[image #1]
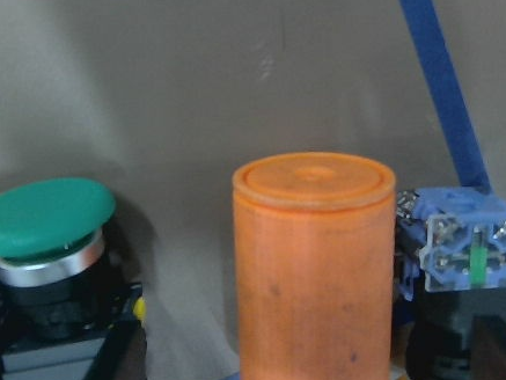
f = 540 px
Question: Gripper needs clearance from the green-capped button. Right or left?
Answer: right

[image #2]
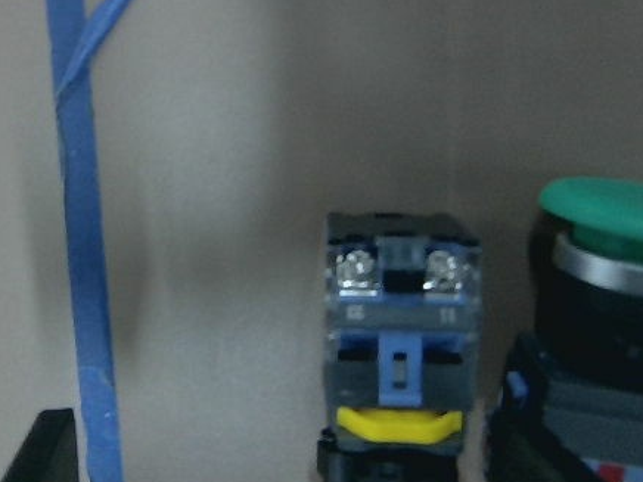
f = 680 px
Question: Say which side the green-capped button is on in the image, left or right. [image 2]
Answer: right

